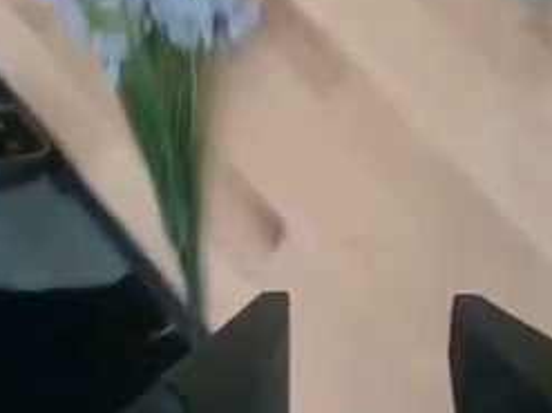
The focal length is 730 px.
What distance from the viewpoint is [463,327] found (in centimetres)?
9.4

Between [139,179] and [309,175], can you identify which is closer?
[309,175]

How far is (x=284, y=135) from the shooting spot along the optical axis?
393 millimetres

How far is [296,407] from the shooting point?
0.43 metres

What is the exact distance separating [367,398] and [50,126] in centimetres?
27.2

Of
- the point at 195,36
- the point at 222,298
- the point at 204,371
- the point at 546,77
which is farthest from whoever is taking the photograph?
the point at 222,298

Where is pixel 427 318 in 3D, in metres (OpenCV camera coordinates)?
(0.079, 0.058, 0.371)

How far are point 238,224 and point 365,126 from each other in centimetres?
10.2

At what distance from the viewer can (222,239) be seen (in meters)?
0.43

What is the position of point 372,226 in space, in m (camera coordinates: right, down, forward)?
(0.051, 0.010, 0.377)

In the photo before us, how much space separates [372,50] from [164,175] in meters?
0.14

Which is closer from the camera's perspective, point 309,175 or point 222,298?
point 309,175

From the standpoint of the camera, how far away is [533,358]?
0.08 metres

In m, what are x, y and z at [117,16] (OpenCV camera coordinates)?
(-0.083, -0.100, 0.380)

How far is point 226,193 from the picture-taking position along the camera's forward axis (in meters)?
0.42

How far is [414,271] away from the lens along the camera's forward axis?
370 millimetres

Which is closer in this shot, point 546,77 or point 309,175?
point 546,77

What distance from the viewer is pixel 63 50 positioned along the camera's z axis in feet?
1.53

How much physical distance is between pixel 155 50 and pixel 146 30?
14 millimetres

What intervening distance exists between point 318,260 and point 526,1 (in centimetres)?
17.2

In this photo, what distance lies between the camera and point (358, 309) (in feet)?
1.28

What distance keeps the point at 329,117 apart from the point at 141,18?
112 millimetres

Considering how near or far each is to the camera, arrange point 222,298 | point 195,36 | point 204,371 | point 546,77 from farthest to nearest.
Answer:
1. point 222,298
2. point 195,36
3. point 546,77
4. point 204,371
